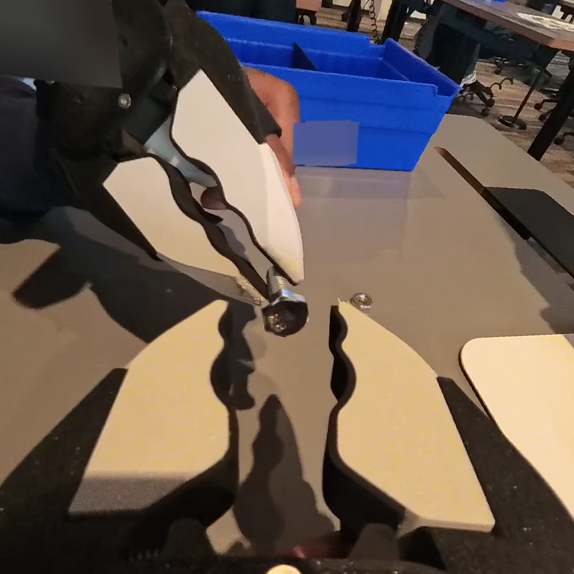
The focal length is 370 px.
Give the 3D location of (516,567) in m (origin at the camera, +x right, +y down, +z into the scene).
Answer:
(0.035, 0.043, 0.053)

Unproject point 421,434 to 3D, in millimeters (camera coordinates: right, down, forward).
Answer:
(28, 31, 76)

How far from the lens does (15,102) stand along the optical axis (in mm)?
266

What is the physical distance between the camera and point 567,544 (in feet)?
0.185

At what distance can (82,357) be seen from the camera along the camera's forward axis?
23.1cm

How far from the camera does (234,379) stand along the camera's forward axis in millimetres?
237

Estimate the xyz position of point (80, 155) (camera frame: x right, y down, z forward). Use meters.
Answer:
(-0.095, -0.058, 0.176)

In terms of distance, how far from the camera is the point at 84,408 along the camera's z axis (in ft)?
0.255

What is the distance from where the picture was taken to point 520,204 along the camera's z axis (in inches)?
19.77

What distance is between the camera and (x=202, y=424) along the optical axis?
0.075 m

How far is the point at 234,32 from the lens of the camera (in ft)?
1.788

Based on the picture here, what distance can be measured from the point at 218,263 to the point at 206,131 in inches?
2.10

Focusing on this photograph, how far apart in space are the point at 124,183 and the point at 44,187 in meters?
0.149

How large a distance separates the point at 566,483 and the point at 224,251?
0.243m

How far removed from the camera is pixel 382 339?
0.107m
